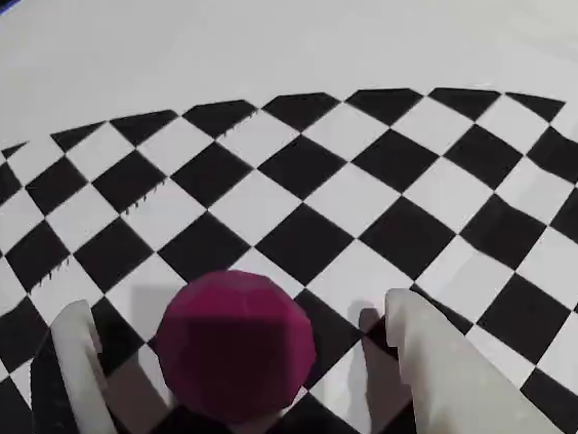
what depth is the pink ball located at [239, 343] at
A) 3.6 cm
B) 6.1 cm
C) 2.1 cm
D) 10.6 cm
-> D)
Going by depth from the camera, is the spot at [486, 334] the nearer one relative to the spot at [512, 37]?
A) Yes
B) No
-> A)
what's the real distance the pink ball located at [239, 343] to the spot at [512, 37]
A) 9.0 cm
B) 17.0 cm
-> B)
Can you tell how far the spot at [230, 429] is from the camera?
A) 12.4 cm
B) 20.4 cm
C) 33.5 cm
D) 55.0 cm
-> A)
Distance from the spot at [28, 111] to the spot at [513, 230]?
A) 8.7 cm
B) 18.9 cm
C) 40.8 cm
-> B)
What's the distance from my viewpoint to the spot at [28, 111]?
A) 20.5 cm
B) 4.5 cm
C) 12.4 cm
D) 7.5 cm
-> A)
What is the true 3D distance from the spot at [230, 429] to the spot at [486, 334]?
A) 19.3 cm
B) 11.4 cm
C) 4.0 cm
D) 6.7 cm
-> D)
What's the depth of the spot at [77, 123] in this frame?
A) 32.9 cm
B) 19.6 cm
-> B)
